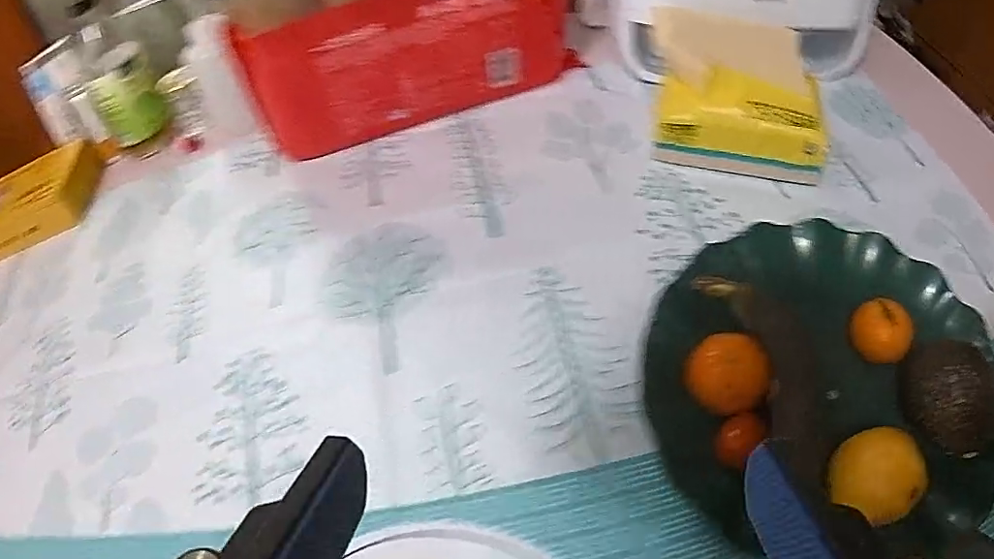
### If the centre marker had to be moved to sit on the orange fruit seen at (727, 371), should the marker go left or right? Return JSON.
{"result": "right"}

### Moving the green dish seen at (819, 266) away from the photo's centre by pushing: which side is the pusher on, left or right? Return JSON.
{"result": "left"}

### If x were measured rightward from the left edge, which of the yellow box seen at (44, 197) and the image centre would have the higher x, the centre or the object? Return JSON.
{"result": "the centre"}

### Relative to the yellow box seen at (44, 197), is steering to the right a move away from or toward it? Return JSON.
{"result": "away from"}

